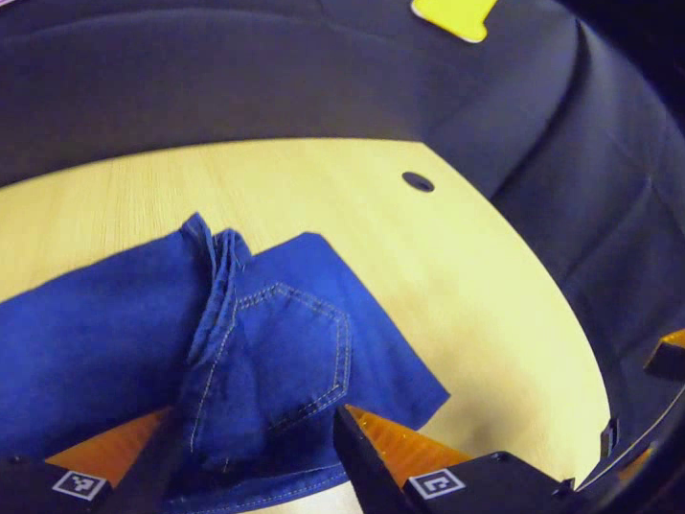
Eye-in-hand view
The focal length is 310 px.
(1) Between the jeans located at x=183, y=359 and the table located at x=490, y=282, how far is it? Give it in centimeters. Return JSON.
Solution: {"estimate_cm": 34.7}
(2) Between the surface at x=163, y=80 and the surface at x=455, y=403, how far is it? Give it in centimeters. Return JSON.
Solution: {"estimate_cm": 45.9}
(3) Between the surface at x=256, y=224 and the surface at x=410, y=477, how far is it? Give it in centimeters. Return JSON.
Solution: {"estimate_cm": 28.0}
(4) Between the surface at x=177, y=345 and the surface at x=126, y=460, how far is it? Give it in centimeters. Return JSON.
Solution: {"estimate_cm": 11.0}
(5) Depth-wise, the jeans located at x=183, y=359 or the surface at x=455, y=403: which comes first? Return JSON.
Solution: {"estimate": "jeans located at x=183, y=359"}
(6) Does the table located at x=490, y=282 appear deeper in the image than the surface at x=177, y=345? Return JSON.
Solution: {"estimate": true}
